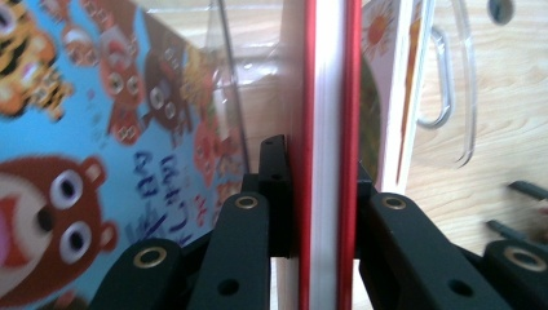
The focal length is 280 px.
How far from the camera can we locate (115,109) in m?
0.13

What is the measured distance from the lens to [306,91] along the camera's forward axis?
0.221 ft

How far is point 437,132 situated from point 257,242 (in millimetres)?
385

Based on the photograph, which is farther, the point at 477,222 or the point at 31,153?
the point at 477,222

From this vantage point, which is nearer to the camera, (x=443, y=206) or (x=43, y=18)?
(x=43, y=18)

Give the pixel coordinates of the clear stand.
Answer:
[453,84]

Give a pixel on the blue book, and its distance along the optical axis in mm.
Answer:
(96, 129), 114 mm

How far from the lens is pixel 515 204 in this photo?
41.6cm

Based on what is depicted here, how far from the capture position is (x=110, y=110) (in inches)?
4.84

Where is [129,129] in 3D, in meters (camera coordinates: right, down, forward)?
(-0.070, -0.012, 0.135)

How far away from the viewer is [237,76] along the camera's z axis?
11.63 inches

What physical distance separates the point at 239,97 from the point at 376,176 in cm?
16.5

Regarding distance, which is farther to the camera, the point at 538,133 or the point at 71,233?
the point at 538,133

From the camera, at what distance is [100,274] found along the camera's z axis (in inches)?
4.16

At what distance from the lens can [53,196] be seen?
0.298ft

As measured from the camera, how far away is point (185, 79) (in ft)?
0.69

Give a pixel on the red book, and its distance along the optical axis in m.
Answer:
[327,149], 0.069 m

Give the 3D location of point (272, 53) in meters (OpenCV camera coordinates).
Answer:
(-0.002, -0.111, 0.305)

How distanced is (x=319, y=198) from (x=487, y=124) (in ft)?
1.45

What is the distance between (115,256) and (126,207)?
2.1 cm
